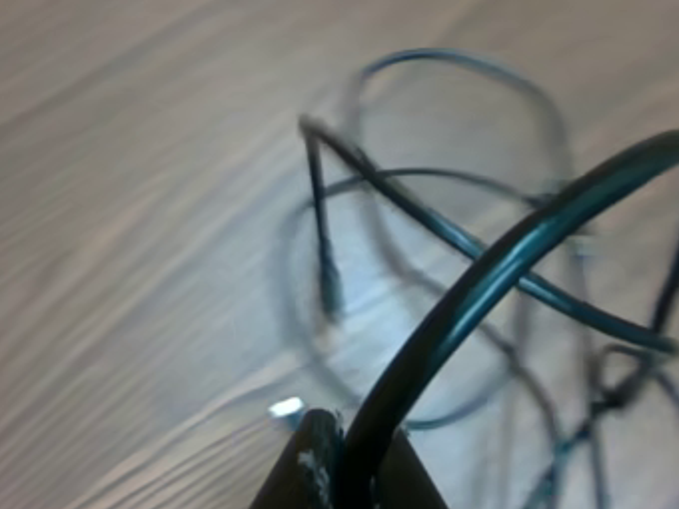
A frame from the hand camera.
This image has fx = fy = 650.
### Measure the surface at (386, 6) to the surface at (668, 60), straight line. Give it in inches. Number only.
7.3

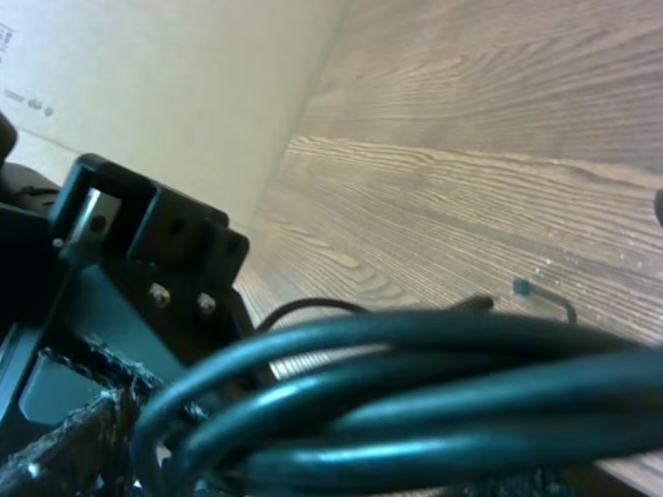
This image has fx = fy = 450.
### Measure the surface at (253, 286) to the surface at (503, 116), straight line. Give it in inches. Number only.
21.7

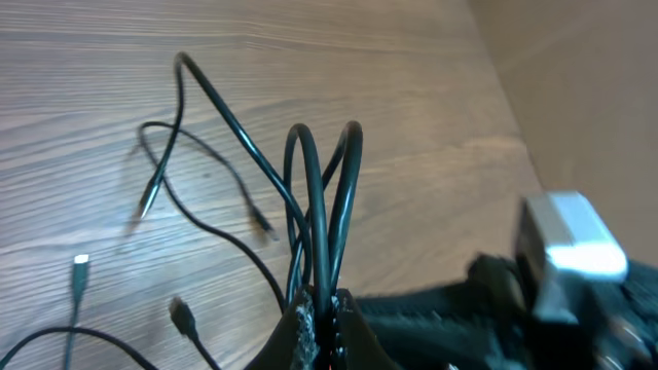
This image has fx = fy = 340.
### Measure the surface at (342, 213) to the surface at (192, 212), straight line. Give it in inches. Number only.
12.6

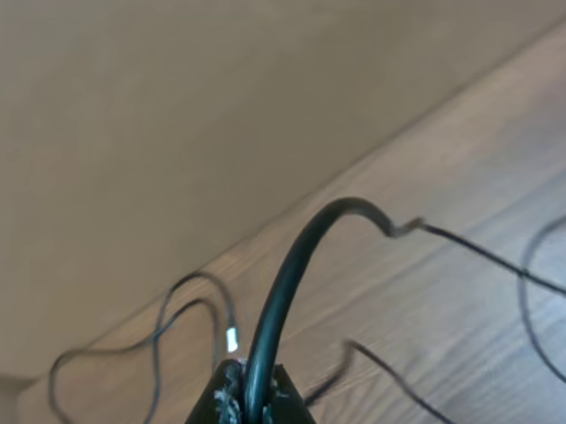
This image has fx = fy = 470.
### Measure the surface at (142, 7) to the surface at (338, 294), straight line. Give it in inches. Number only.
15.1

